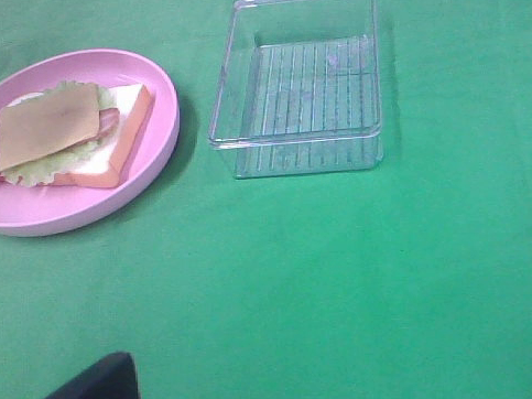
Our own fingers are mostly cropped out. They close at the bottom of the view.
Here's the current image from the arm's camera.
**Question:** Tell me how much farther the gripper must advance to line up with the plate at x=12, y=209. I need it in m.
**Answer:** 0.330 m

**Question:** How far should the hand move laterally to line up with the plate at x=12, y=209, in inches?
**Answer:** left 9.7 in

